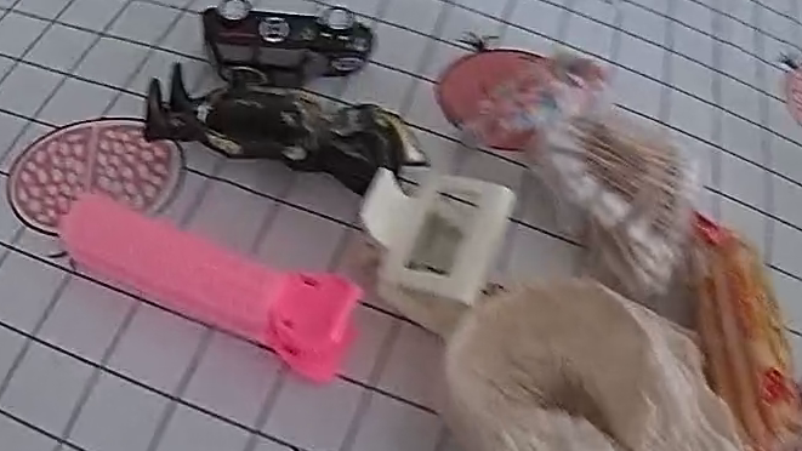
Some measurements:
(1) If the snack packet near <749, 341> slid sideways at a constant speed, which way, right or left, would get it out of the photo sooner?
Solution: Right.
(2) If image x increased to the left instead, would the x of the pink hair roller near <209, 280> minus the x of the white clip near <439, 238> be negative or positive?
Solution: Positive.
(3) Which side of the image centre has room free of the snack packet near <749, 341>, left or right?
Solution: Left.
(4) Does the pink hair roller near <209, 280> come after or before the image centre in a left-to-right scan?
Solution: Before.
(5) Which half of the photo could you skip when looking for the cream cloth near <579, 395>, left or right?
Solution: Left.
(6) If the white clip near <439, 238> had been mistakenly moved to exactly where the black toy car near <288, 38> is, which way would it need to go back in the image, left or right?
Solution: Right.
